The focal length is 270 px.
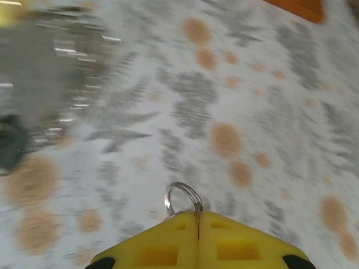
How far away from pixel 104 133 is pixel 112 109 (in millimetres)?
26

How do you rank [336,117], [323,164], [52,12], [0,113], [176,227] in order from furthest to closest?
[336,117], [323,164], [52,12], [0,113], [176,227]

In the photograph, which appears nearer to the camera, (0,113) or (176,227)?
(176,227)

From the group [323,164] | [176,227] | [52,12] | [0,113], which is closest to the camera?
[176,227]

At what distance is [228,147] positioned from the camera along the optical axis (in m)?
0.308

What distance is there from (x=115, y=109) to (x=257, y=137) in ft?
0.560

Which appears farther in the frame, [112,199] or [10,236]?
[112,199]

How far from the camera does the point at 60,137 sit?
0.806 feet

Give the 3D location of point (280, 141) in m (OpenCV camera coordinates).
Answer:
(0.130, 0.008, 0.341)

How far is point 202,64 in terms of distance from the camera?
1.086 feet

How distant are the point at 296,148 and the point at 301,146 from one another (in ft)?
0.036

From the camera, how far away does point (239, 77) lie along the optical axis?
0.348 m

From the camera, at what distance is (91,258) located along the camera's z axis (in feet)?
0.745

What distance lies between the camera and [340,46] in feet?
1.523

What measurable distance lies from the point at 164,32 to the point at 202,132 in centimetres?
13.2

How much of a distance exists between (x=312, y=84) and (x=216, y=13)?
0.181m

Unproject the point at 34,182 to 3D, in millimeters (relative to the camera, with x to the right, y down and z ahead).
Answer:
(-118, 39, 228)

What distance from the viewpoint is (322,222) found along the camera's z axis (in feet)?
1.070

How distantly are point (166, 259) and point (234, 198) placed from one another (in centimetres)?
22.8

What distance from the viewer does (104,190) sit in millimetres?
246

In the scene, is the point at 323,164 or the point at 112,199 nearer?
the point at 112,199

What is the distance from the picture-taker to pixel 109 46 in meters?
0.291

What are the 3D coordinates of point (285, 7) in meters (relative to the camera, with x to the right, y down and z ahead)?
(0.175, -0.210, 0.429)
